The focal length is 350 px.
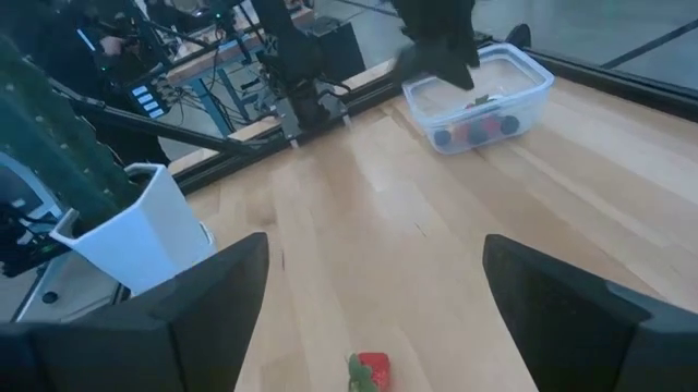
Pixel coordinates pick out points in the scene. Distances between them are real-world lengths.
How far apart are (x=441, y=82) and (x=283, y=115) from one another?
29.6 centimetres

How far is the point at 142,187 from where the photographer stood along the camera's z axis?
1.436 feet

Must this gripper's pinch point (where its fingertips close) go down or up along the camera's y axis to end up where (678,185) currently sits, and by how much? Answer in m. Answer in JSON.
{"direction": "up", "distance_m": 0.026}

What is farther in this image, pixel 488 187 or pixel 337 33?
pixel 337 33

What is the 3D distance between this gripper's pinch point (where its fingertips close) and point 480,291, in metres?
0.249

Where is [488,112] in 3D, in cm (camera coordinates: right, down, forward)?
(16.8, -9.9, 42.5)

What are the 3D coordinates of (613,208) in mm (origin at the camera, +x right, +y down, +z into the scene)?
(255, 14, 336)

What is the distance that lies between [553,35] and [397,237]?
2880 mm

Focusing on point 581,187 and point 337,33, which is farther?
point 337,33

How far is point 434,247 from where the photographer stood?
1.236 ft

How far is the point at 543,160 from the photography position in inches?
16.37

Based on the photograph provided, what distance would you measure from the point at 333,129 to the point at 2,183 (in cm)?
189.3

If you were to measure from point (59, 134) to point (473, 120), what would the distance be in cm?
45.2

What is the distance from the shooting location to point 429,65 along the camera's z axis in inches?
13.08

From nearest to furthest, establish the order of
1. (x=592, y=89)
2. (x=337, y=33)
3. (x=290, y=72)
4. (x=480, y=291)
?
(x=480, y=291) < (x=592, y=89) < (x=290, y=72) < (x=337, y=33)

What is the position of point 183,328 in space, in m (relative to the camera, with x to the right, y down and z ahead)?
(-0.028, 0.023, 0.060)

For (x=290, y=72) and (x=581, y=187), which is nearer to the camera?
(x=581, y=187)

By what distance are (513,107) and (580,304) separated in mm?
409

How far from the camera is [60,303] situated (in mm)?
2089

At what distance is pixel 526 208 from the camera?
37.3 centimetres

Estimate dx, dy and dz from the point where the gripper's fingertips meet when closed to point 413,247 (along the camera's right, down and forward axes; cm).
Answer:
(6.1, 4.0, 27.8)

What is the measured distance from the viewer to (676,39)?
6.548 feet

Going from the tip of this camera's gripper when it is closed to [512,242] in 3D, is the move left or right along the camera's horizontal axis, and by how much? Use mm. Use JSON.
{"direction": "right", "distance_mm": 36}

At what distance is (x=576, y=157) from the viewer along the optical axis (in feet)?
1.320

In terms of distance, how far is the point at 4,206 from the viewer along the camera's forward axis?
1682 mm

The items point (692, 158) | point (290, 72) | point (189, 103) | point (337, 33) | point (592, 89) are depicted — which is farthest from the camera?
point (337, 33)

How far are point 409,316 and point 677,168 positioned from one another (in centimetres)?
30.3
